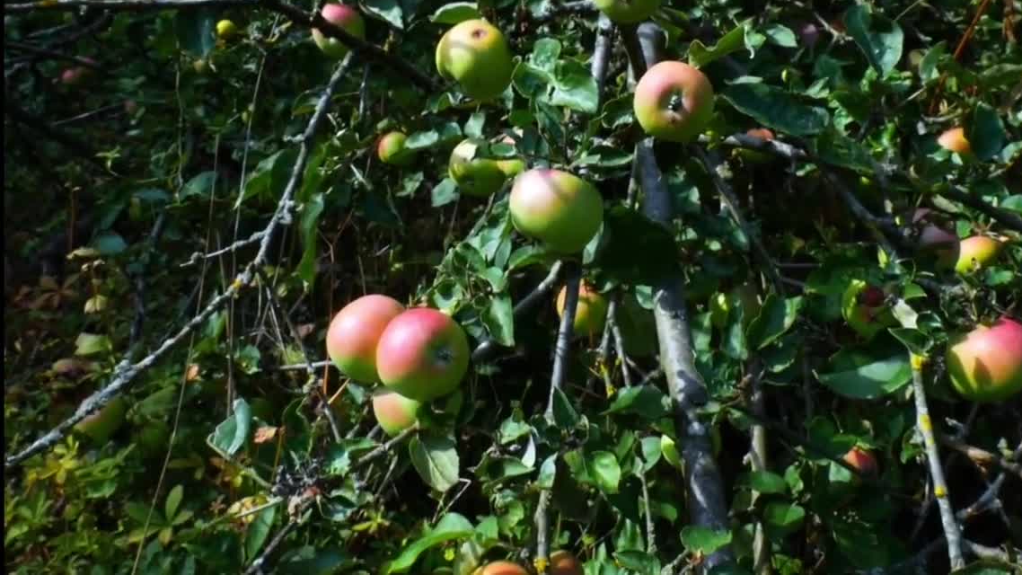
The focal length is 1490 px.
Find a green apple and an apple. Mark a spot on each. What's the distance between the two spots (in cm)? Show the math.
Green apple: pixel (476, 59), depth ≈ 114.3 cm
Apple: pixel (992, 361), depth ≈ 108.0 cm
Difference in the image plane ≈ 44.2 cm
Depth difference = 114.3 - 108.0 = 6.3 cm
Total distance = √(difference in the image plane² + depth difference²) = √(44.2² + 6.3²) = 44.6 cm
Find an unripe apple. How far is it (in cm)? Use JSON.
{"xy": [422, 354], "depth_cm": 104.2}
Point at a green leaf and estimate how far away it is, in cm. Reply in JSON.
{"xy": [776, 109], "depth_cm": 112.0}
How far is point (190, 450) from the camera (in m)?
1.516
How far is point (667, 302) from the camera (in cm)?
114.5
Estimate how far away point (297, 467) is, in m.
1.101
